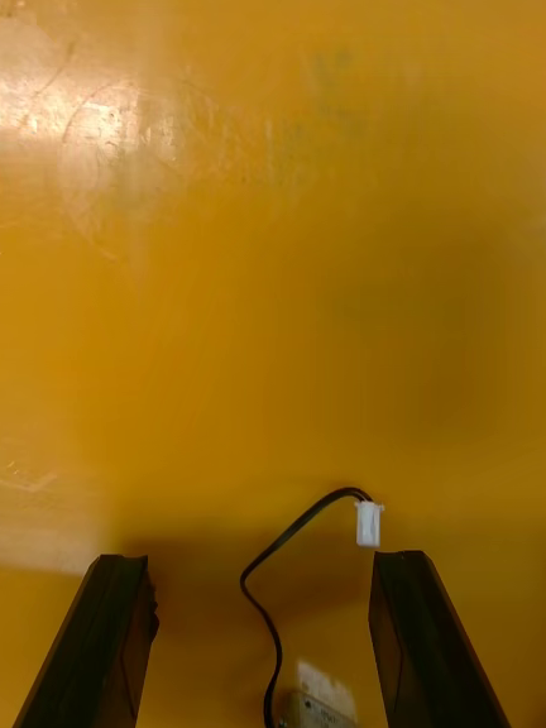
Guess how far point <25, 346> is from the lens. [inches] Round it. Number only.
4
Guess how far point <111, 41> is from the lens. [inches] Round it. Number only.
3
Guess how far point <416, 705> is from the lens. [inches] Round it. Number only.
3
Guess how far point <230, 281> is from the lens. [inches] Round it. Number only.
3
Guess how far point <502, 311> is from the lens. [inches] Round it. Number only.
4
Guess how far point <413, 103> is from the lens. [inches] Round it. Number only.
3
